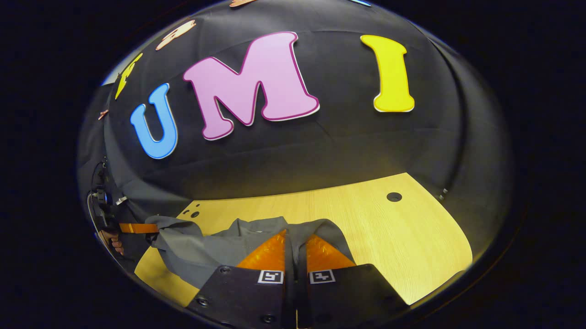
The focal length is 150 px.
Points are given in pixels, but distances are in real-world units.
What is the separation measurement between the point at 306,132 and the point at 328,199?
0.260 metres

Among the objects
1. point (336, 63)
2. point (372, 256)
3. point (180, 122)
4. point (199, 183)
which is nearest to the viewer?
point (372, 256)

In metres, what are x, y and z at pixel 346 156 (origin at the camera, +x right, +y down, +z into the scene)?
(0.165, -0.044, 0.438)

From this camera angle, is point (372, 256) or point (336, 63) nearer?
point (372, 256)

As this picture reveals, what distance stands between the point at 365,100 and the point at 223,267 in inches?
17.46

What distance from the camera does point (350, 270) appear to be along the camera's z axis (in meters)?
0.061

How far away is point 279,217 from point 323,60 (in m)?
0.525

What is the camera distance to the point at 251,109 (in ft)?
1.141

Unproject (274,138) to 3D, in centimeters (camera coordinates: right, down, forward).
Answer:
(-5.4, -9.7, 40.4)

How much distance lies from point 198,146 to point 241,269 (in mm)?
487

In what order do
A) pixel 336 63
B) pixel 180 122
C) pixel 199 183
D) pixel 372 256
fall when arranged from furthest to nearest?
pixel 199 183, pixel 180 122, pixel 336 63, pixel 372 256

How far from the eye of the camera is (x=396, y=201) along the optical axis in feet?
1.177

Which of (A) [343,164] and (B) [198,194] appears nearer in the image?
(A) [343,164]

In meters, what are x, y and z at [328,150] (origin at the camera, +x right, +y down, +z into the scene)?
(0.103, -0.062, 0.426)

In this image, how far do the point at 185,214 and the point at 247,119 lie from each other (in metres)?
0.645

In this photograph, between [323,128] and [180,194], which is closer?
[323,128]

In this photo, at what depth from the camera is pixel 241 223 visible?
0.447 m

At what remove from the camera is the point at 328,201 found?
1.536ft

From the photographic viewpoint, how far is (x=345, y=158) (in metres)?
0.443

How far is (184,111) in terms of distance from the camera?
0.334 metres

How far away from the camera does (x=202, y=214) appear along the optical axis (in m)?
0.554

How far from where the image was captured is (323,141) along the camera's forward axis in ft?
1.341

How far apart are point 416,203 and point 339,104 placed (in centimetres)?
39.3
